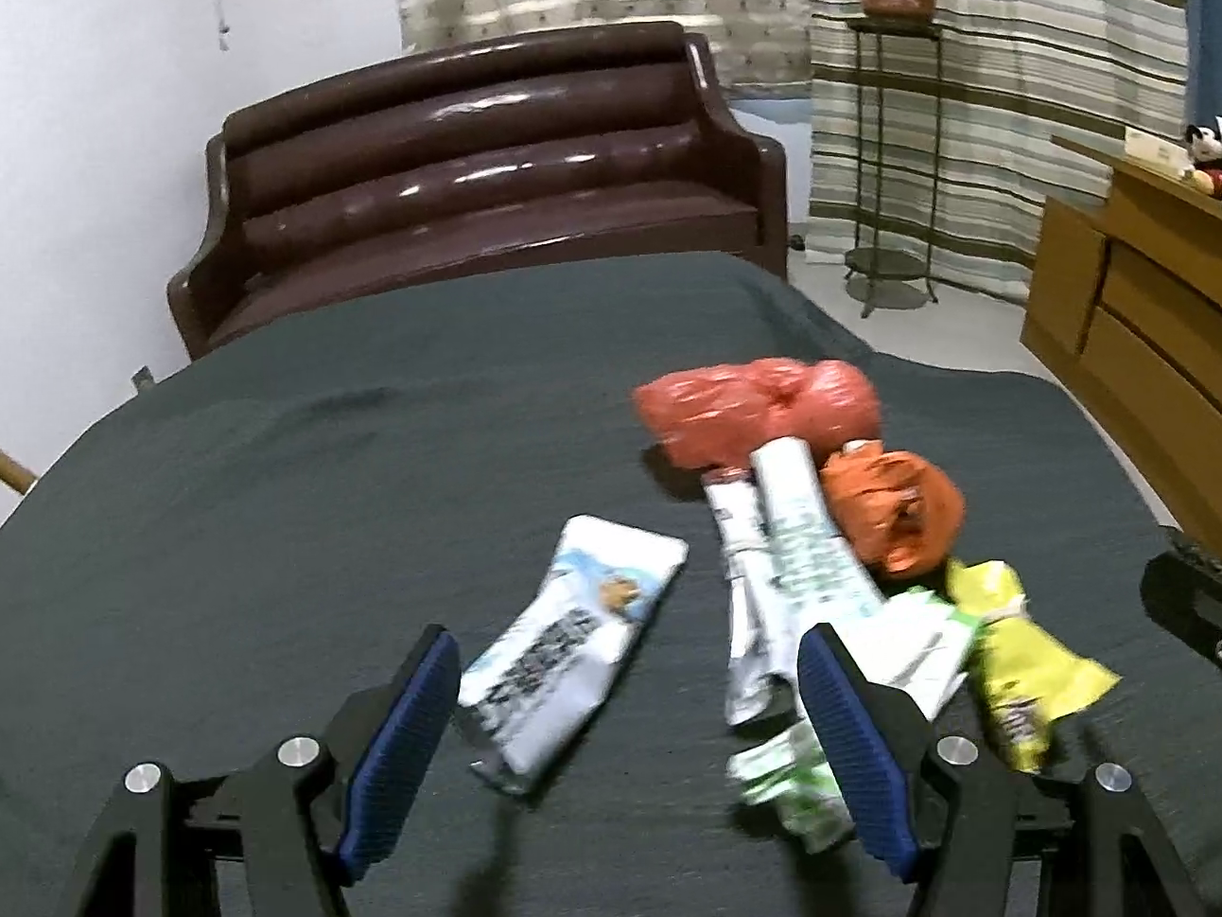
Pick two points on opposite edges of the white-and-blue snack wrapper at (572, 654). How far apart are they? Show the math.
True size: about 3.4 cm
Edges: (517, 616), (614, 683)
Size in pixels = sqrt((614 - 517)^2 + (683 - 616)^2) = 118 px
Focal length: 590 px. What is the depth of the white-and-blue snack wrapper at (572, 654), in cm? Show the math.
Depth = focal length * true size / size in pixels = 590 * 3.4 / 118 = 17.0 cm
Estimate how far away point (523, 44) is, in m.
1.59
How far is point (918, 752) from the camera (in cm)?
7.1
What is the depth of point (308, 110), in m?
1.48
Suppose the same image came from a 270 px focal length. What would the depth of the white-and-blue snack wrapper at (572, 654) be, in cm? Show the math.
Depth = focal length * true size / size in pixels = 270 * 3.4 / 118 = 7.8 cm
